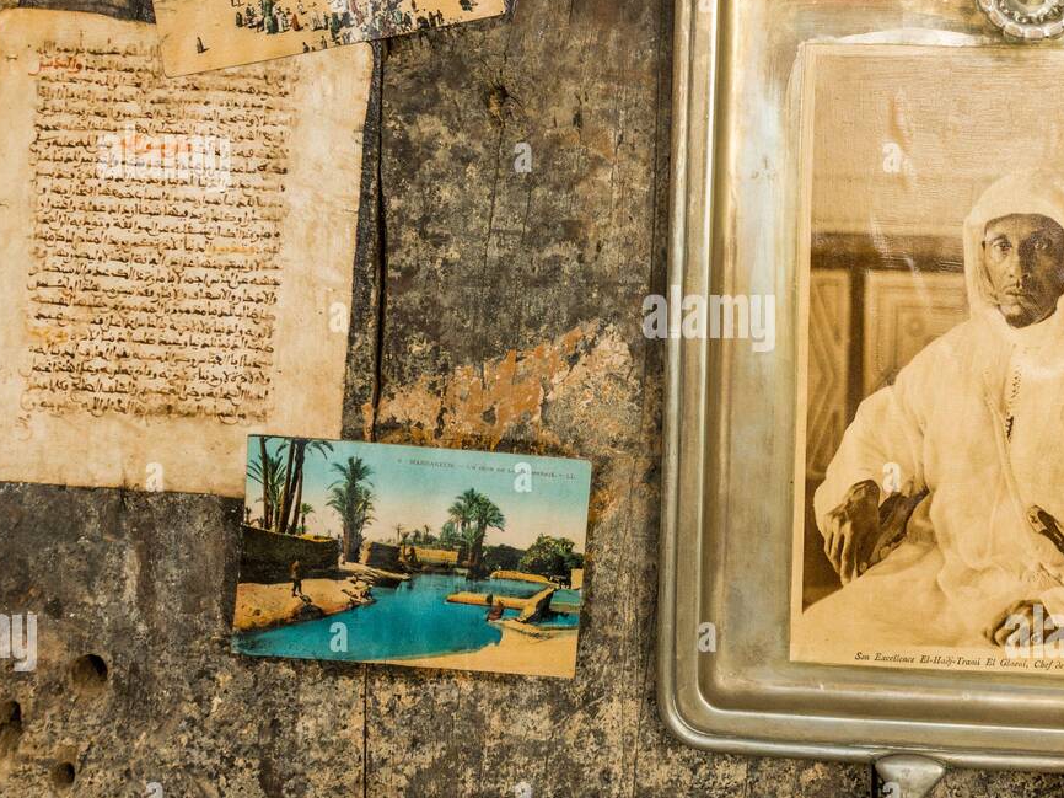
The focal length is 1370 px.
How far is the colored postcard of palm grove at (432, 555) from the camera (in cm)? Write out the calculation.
Edges: (239, 544), (584, 569)
Actual size ≈ 14.2 cm
Apparent size = √((584 - 239)² + (569 - 544)²) = 346 px
Depth = focal length × actual size / apparent size = 1370 × 14.2 / 346 = 56.2 cm
